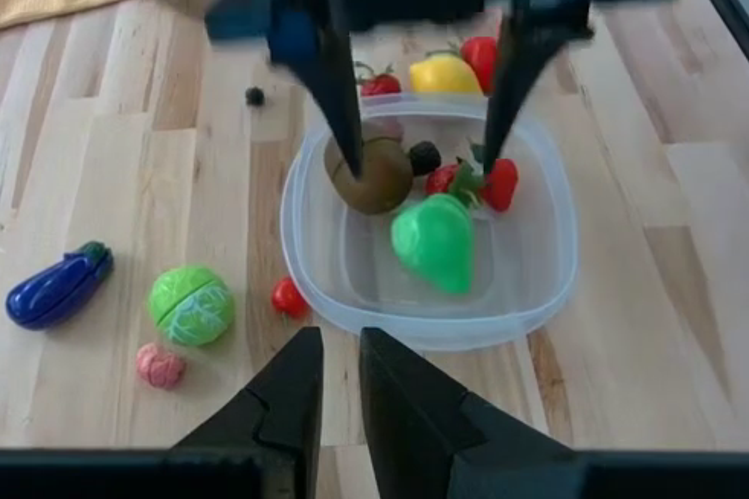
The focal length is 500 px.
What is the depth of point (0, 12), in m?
0.474
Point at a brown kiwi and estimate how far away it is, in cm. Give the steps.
Location: (372, 193)
Edge pixels: (336, 187), (405, 152)
Size in pixels = sqrt((405 - 336)^2 + (187 - 152)^2) = 77 px
True size: about 5.2 cm
Depth = focal length * true size / size in pixels = 500 * 5.2 / 77 = 33.8 cm
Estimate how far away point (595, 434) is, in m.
0.276
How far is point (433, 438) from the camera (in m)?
0.065
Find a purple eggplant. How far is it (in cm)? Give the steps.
Location: (54, 293)
Edge pixels: (49, 268), (77, 310)
Size in pixels = sqrt((77 - 49)^2 + (310 - 268)^2) = 50 px
True size: about 3.2 cm
Depth = focal length * true size / size in pixels = 500 * 3.2 / 50 = 32.0 cm
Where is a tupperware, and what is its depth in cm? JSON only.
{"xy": [363, 292], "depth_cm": 32.3}
